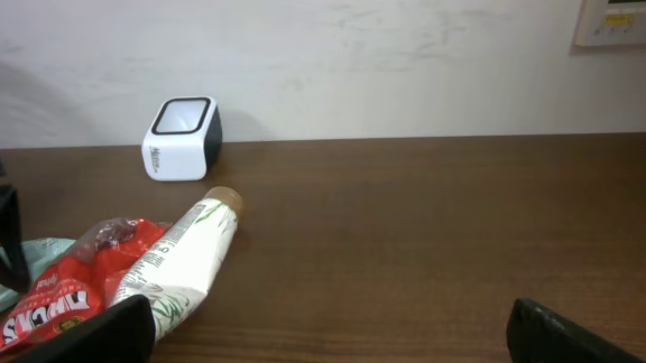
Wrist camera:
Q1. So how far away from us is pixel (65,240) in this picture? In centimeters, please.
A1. 35.8 centimeters

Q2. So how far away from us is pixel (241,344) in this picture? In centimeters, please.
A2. 28.4 centimeters

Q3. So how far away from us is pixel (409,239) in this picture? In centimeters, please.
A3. 38.6 centimeters

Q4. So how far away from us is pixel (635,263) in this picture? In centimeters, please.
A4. 33.5 centimeters

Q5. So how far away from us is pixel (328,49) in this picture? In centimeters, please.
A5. 56.2 centimeters

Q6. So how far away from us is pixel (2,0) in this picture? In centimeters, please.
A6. 55.6 centimeters

